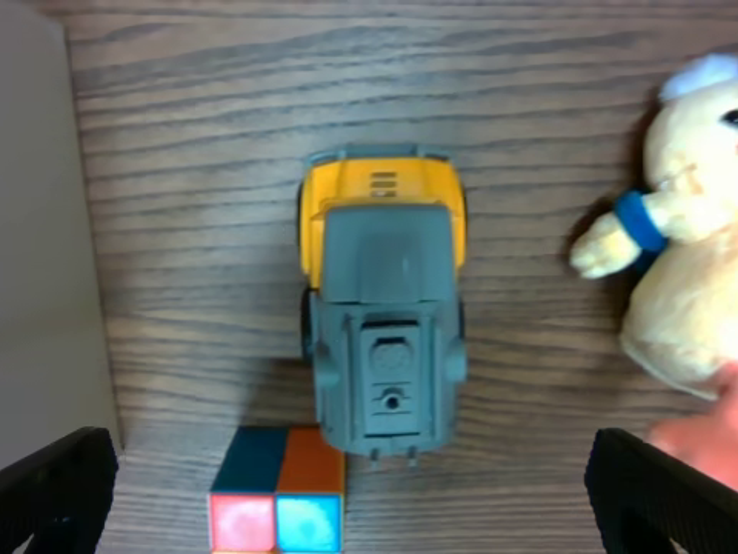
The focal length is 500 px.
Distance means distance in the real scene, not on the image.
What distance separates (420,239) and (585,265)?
0.282ft

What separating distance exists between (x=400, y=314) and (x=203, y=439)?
0.438ft

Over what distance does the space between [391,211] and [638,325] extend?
106mm

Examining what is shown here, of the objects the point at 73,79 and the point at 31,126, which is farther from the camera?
the point at 73,79

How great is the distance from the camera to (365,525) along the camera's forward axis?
240 millimetres

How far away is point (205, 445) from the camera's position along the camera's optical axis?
229 mm

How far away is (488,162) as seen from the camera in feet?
0.685

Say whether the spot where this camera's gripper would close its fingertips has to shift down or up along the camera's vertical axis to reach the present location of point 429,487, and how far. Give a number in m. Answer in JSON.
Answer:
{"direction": "down", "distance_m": 0.065}

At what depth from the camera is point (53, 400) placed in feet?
0.573

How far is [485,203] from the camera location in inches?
8.36

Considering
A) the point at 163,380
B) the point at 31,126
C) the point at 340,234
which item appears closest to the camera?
the point at 340,234

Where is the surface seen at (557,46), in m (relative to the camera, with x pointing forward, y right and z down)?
(0.201, 0.075, -0.092)

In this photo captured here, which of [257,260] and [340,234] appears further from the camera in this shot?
[257,260]

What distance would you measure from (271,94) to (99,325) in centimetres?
12.3

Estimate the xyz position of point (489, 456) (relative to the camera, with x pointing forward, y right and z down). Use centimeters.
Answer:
(23.5, 5.6, 8.3)

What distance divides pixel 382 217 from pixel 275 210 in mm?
77

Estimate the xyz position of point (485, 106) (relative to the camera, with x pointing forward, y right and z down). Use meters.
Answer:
(0.205, 0.047, -0.069)

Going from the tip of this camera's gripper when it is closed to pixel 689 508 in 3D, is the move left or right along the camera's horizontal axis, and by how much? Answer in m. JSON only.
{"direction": "right", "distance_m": 0.048}

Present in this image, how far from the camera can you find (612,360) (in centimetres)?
22.8

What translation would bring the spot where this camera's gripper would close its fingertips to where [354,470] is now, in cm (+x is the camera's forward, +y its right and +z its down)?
(14.0, -0.2, 5.6)

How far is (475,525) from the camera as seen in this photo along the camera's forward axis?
0.794 ft

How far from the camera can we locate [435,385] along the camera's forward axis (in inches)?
6.04

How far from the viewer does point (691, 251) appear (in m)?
0.174

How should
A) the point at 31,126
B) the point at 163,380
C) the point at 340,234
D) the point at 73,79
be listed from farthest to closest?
the point at 163,380 → the point at 73,79 → the point at 31,126 → the point at 340,234

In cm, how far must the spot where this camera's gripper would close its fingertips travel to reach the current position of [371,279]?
6.2

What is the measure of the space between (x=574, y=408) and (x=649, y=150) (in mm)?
116
